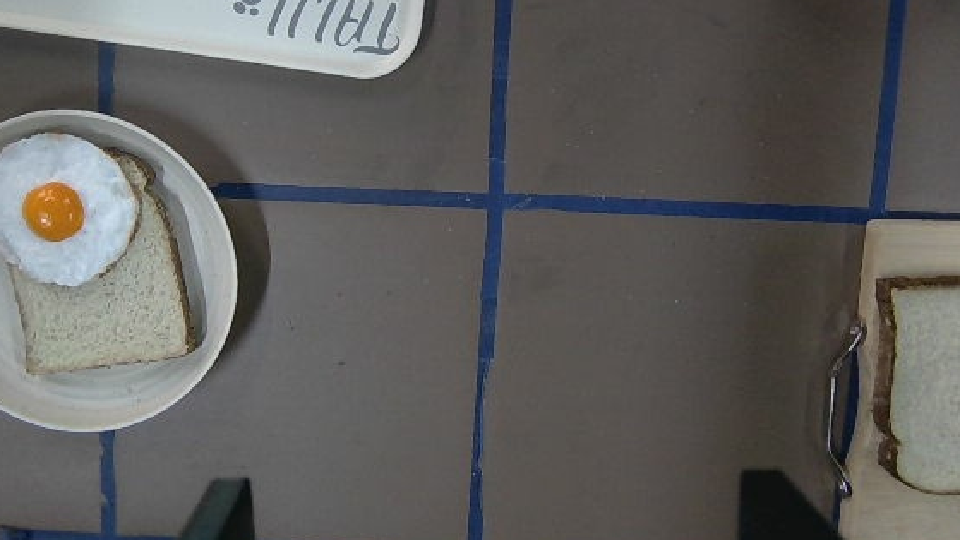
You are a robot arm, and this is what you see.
How far is the fried egg from the tool's pointing line, up or down, in the wrist camera image?
up by 3 cm

Along the gripper's pointing direction, how far is the fingertip plane from the fried egg?
approximately 32 cm

The fried egg sideways from the fingers: how far?
left by 23 cm

Is the bread at column 926, row 391 to your left, gripper-wise?
no

